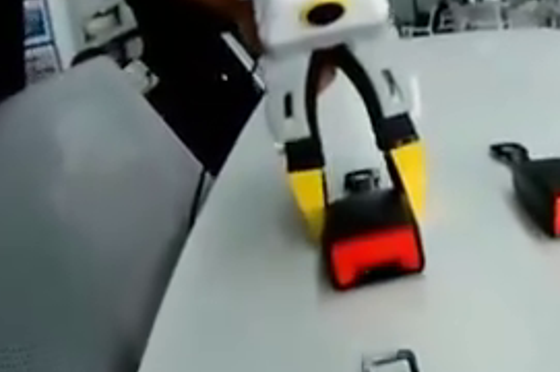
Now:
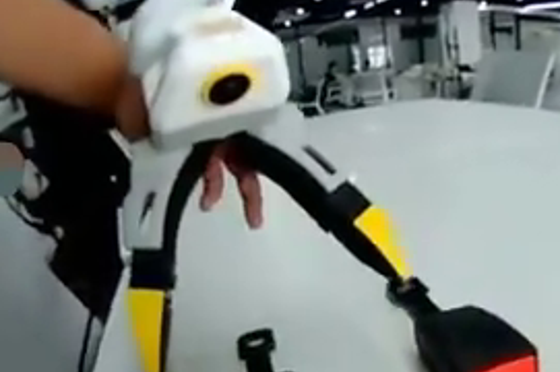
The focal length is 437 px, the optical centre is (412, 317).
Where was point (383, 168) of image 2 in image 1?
[495, 73]
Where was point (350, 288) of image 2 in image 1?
[456, 149]
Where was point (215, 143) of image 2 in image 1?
moved
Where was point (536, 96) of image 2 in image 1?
out of view
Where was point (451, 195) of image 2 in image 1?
[558, 96]
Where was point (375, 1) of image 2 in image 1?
out of view
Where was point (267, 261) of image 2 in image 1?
hidden
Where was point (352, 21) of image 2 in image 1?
out of view
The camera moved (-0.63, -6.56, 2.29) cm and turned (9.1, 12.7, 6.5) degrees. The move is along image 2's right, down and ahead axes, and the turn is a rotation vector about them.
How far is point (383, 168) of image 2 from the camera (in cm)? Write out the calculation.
Match in image 1: (495, 73)
Lens distortion: too large to triangulate
Depth by eye ≈ 72.9 cm
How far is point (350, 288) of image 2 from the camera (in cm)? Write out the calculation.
Match in image 1: (456, 149)
Lens distortion: too large to triangulate
Depth by eye ≈ 37.0 cm
